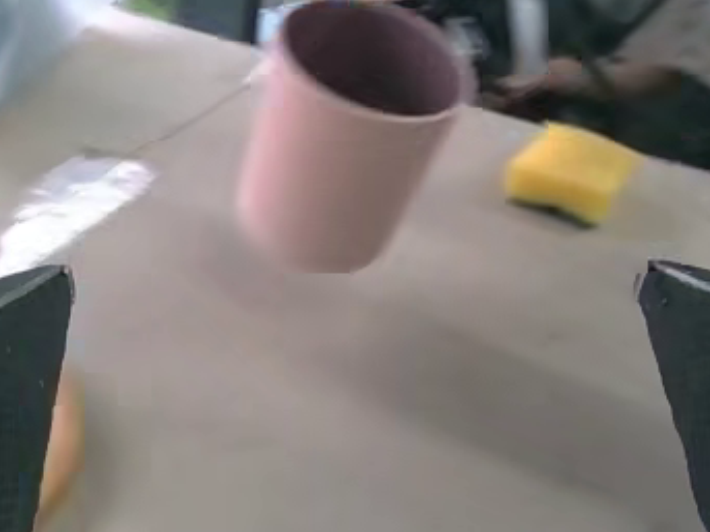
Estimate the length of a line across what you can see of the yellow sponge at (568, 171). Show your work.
Physical span ~ 6.4 cm
Opposite edges: (518, 155), (621, 188)
Span in the image = sqrt((621 - 518)**2 + (188 - 155)**2) = 108 px
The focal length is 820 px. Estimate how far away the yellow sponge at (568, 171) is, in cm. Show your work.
Depth = focal length * physical span / span in the image = 820 * 6.4 / 108 = 48.6 cm
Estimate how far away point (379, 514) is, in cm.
29.1
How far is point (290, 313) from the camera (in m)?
0.38
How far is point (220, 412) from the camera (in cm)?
32.1
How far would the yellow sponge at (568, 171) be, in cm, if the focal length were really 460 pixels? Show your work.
Depth = focal length * physical span / span in the image = 460 * 6.4 / 108 = 27.3 cm
